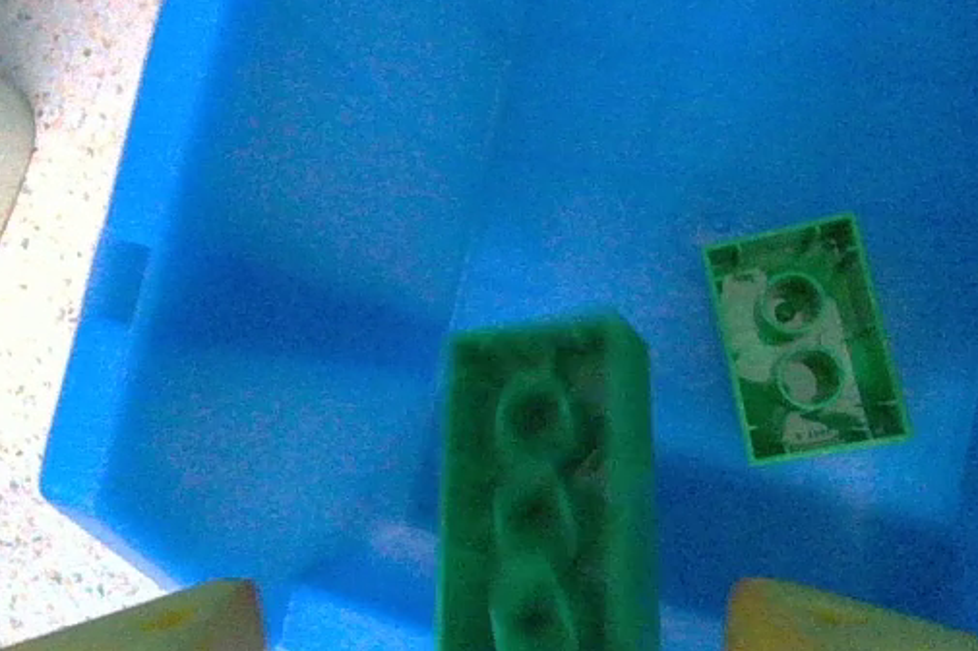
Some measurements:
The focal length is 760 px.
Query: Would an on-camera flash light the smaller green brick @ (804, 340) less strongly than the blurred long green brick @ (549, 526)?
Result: yes
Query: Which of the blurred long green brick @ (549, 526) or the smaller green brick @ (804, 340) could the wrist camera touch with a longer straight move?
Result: the smaller green brick
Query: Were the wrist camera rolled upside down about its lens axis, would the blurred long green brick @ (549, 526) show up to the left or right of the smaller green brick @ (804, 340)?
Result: right
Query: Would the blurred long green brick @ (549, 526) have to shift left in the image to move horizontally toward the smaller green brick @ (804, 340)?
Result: no
